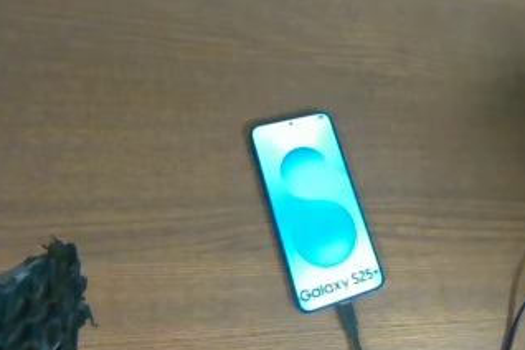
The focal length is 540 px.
In reality, the phone is 7 centimetres wide.
The physical length of the phone comes to roughly 16 centimetres.
